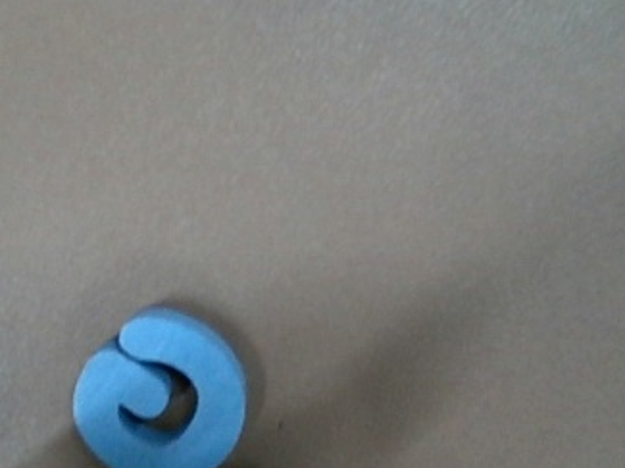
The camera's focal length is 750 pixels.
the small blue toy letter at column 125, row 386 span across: 3.2 cm
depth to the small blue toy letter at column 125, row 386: 13.6 cm
